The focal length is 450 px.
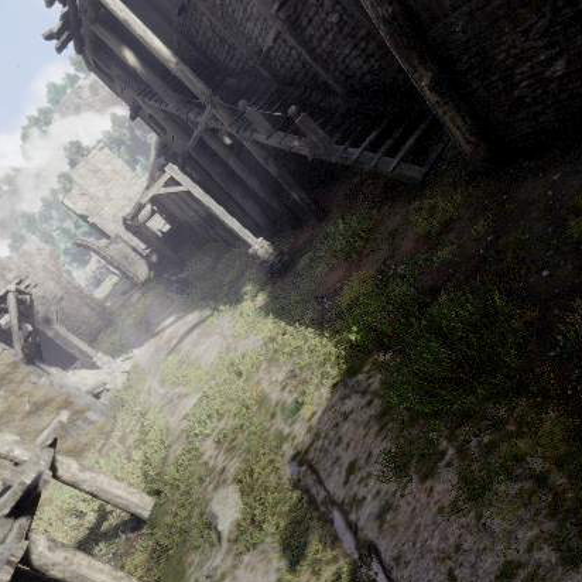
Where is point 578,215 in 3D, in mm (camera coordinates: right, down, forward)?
(3355, -887, 5052)

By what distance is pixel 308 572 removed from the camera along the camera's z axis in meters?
5.06

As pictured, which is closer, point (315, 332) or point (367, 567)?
point (367, 567)

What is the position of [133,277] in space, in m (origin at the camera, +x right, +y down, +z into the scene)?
(-14.33, -1.39, 42.12)

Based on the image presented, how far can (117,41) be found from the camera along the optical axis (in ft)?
49.0

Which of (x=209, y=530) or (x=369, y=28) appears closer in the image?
(x=209, y=530)

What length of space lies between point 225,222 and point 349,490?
10257 millimetres

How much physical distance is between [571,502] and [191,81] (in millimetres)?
13812

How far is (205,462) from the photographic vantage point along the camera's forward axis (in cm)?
906

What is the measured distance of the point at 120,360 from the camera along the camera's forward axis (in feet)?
83.9

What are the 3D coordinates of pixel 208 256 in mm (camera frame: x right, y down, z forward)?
(-5120, -2250, 28384)

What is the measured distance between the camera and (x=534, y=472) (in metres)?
3.67

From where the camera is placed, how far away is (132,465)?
13010 mm

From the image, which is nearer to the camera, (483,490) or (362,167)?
(483,490)

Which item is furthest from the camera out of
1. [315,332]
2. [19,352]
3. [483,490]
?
[19,352]

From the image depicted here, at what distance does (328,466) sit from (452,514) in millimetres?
2174

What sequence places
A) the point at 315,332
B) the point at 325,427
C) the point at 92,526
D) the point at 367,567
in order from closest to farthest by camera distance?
1. the point at 367,567
2. the point at 325,427
3. the point at 315,332
4. the point at 92,526

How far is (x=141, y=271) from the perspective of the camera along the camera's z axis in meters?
42.5

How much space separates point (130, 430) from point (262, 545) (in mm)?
11196

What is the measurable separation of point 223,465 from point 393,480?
14.4ft

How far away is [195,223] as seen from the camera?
2782 centimetres

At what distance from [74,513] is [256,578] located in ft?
36.2

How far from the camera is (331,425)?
652cm
